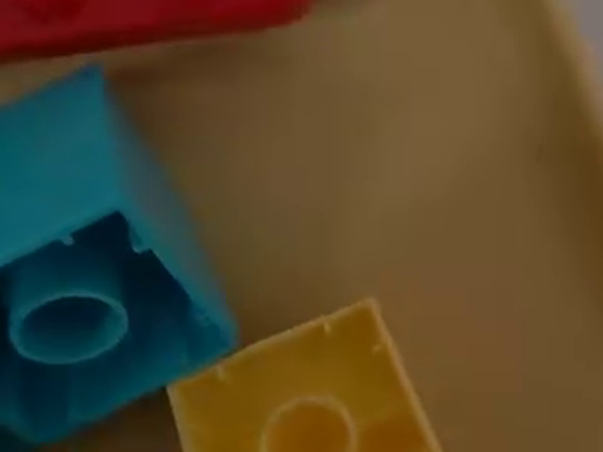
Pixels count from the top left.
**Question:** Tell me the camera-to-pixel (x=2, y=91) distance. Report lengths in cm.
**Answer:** 10.6

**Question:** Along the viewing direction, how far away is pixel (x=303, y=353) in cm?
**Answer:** 9.8

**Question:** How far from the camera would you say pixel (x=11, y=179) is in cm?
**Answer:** 8.3

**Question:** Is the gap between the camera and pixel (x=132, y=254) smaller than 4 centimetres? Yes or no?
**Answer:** No

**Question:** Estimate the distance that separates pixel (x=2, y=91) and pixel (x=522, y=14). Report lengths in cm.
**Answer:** 7.9

